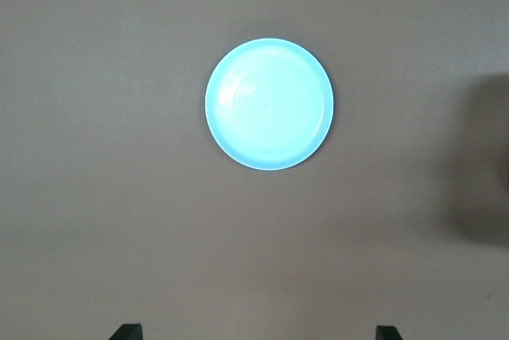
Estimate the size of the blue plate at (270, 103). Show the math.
Physical span ≈ 18.5 cm
Opposite edges: (269, 39), (269, 169)
Apparent span = 169 - 39 = 130 px
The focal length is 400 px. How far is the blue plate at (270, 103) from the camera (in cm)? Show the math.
Depth = focal length × physical span / apparent span = 400 × 18.5 / 130 = 56.9 cm
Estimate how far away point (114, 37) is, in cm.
57.5
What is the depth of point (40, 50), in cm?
58.4
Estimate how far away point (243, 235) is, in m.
0.630
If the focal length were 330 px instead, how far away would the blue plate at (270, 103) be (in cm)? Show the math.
Depth = focal length × physical span / apparent span = 330 × 18.5 / 130 = 47.0 cm
